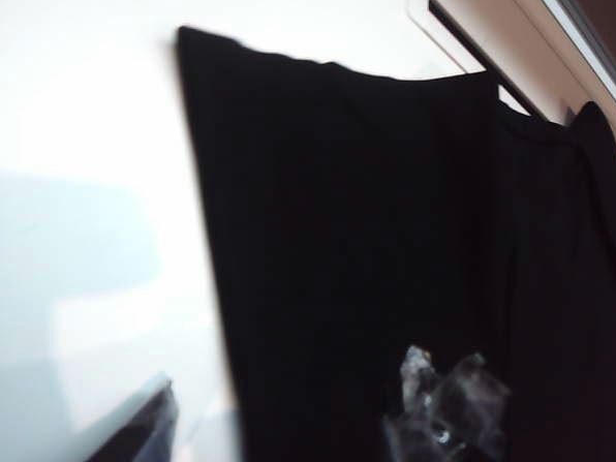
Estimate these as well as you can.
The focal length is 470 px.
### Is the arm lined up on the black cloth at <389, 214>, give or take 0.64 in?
No.

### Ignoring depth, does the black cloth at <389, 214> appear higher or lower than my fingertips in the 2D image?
Higher.

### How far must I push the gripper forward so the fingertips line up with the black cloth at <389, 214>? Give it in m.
Around 0.083 m.

